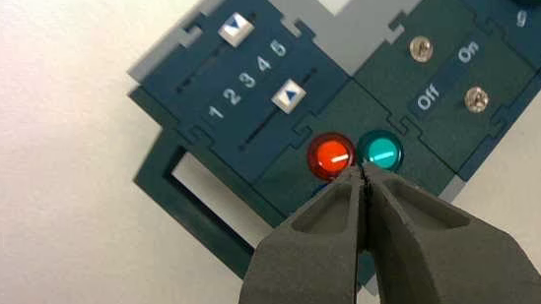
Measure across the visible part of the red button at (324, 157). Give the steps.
Physical size ≈ 3.2 cm
Edge pixels: (310, 169), (348, 139)
Size in pixels = √((348 - 310)² + (169 - 139)²) = 48 px
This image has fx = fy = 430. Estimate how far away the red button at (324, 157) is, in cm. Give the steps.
Depth = focal length · physical size / size in pixels = 430 · 3.2 / 48 = 28.7 cm
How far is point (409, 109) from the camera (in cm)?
29.7
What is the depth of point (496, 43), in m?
0.31
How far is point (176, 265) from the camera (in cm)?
34.9
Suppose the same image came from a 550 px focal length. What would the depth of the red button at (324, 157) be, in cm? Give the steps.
Depth = focal length · physical size / size in pixels = 550 · 3.2 / 48 = 36.7 cm
